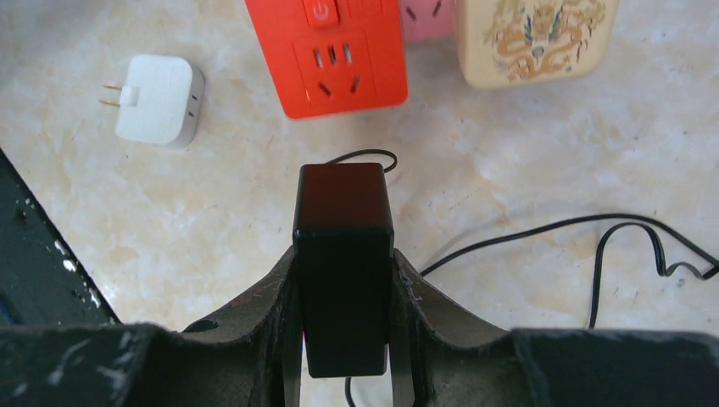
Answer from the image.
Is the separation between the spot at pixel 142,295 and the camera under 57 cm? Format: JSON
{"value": true}

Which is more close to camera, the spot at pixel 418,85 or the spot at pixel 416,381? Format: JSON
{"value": "spot at pixel 416,381"}

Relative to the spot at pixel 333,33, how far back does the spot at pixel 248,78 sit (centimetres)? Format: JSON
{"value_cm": 12.3}

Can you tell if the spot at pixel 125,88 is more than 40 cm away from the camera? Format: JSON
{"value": false}

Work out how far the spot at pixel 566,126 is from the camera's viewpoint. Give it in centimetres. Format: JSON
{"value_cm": 23.8}

